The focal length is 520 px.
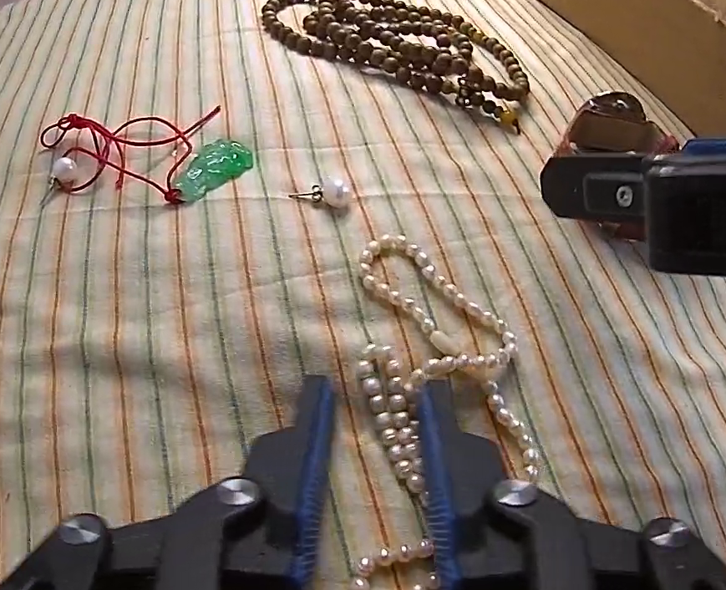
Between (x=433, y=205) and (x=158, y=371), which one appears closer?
(x=158, y=371)

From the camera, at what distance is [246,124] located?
0.172 meters

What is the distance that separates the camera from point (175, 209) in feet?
0.485

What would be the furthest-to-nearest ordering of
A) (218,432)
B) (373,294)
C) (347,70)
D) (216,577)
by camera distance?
(347,70), (373,294), (218,432), (216,577)

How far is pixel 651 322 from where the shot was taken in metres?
0.148

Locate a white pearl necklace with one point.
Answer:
[440,339]

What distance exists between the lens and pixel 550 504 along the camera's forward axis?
7.8 centimetres

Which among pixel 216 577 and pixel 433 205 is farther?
pixel 433 205

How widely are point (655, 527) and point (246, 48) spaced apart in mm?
219

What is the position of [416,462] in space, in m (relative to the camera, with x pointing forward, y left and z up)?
(0.116, -0.012, -0.039)

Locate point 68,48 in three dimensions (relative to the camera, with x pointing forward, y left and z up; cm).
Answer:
(19.3, 14.0, 11.4)

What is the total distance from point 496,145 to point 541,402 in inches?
3.94

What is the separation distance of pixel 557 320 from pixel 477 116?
93 mm

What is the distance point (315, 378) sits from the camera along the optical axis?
0.396 ft

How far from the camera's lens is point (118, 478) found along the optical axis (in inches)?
4.15

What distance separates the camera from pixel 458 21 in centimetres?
23.1

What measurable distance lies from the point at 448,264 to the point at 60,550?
12.3cm

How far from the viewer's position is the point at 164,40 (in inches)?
7.89
